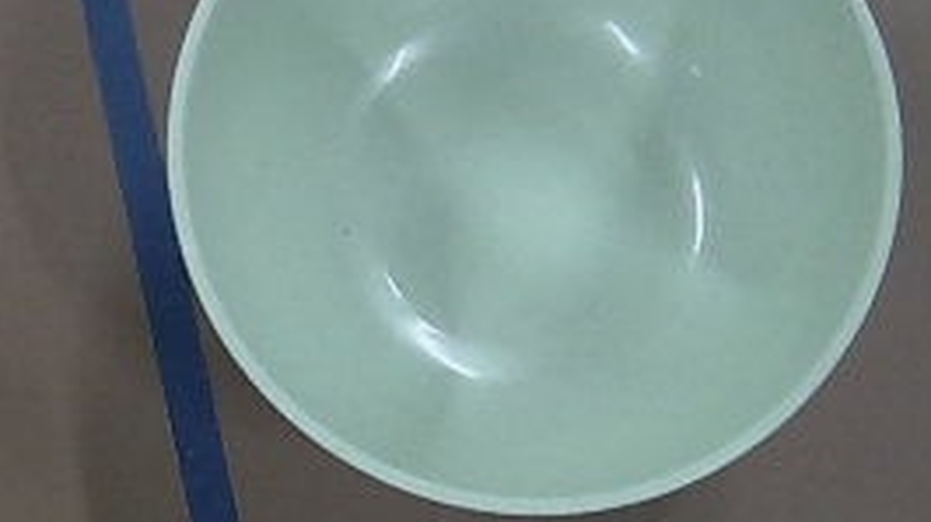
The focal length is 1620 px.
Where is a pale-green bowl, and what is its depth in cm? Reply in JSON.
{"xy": [537, 117], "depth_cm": 34.1}
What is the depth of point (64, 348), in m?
0.350
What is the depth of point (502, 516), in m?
0.348
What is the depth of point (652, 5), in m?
0.328
